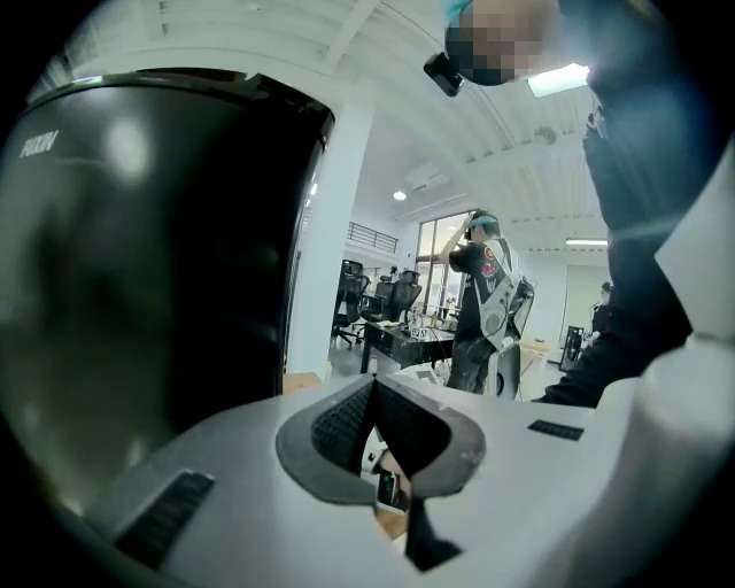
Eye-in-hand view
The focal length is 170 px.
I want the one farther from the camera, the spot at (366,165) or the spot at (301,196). The spot at (366,165)
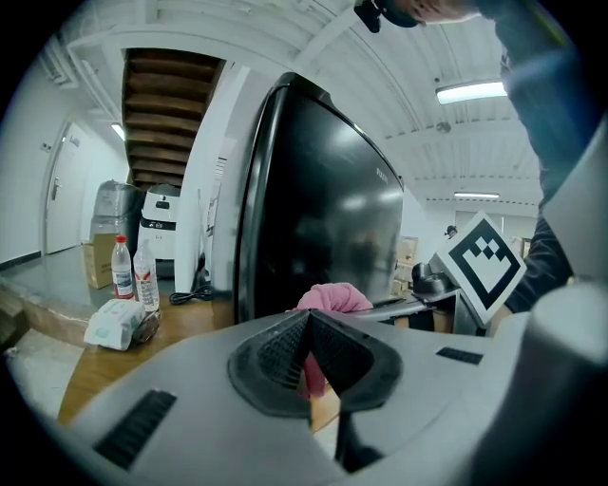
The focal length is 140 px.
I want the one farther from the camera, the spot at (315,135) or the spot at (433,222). The spot at (433,222)
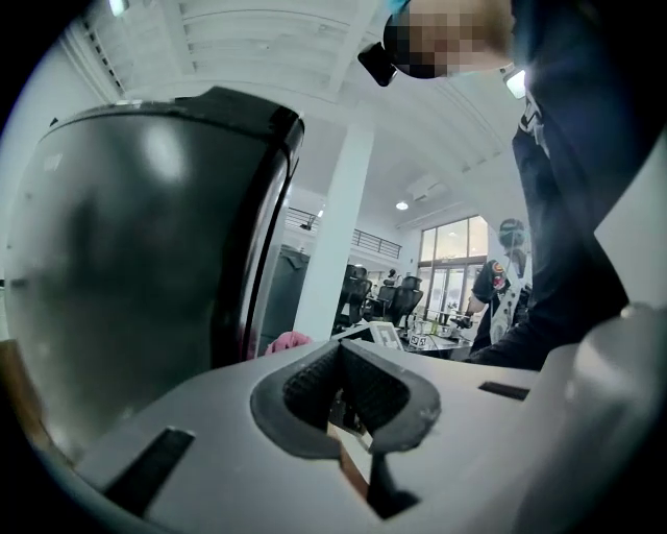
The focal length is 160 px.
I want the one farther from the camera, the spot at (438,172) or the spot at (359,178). The spot at (438,172)
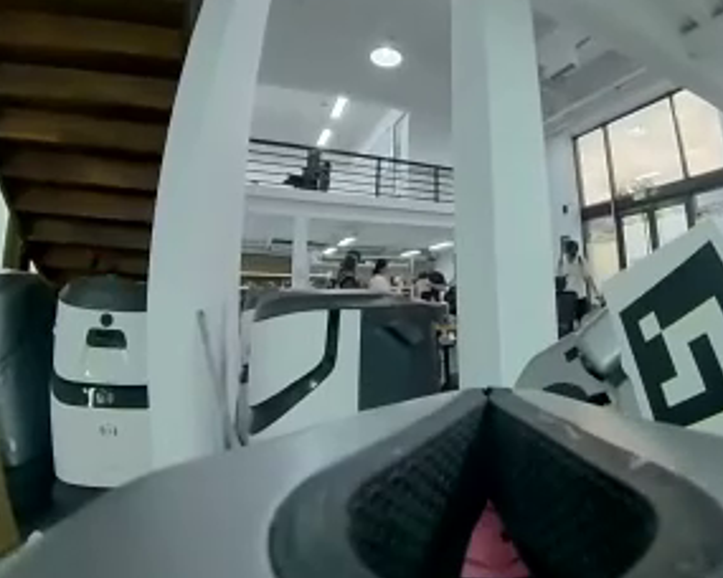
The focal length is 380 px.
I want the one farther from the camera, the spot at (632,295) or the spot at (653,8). The spot at (653,8)
